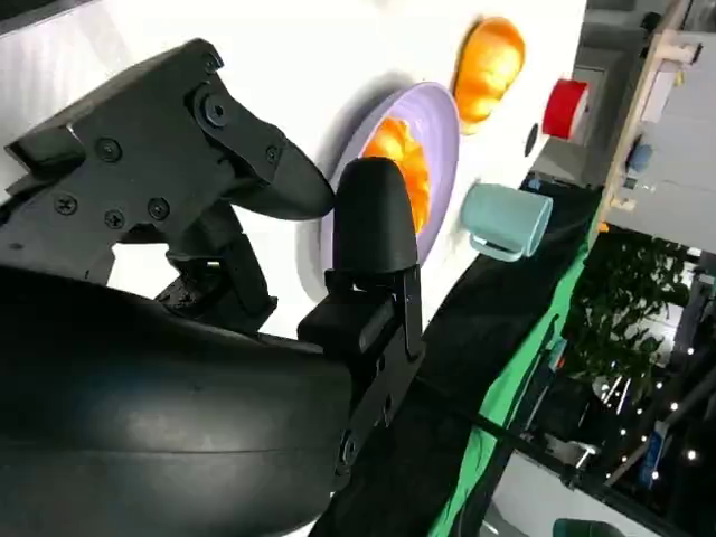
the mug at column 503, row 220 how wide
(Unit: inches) 4.4 in
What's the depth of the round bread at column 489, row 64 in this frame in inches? 15.4 in
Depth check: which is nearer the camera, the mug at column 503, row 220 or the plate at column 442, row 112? the plate
